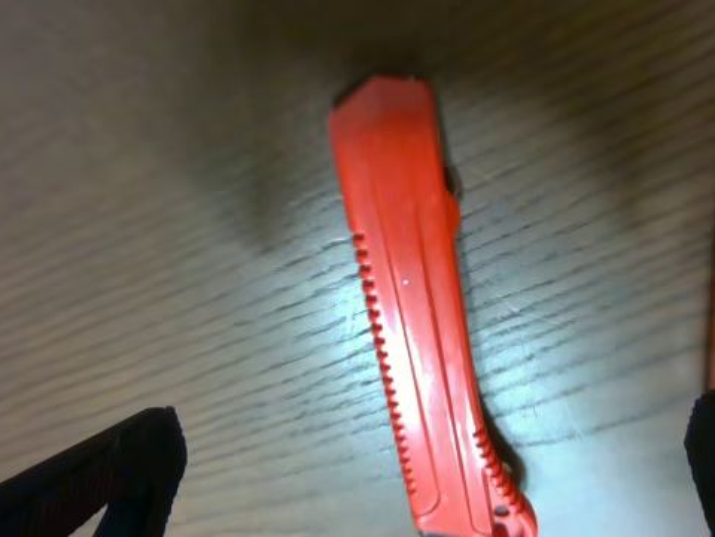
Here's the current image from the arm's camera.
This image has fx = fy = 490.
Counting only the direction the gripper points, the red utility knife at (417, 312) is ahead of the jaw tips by 1.2 in.
